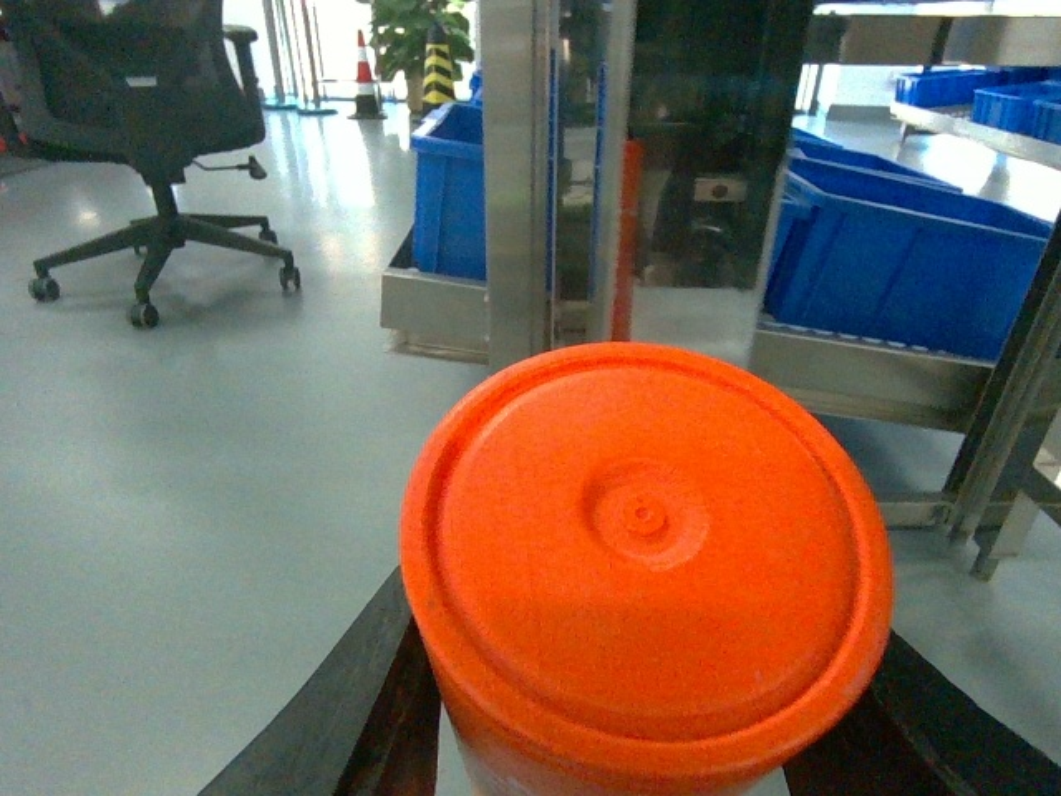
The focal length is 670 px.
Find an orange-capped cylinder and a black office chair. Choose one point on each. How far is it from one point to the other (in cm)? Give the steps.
Orange-capped cylinder: at (647, 556), depth ≈ 6.5 cm
Black office chair: at (141, 116), depth ≈ 141.0 cm
Difference across the image ≈ 107.3 cm
Depth difference = 141.0 − 6.5 = 134.5 cm
Distance = √(difference across the image² + depth difference²) = √(107.3² + 134.5²) = 172.1 cm
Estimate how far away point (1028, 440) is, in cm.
80.1
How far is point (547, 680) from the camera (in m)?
0.060
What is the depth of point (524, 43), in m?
0.606
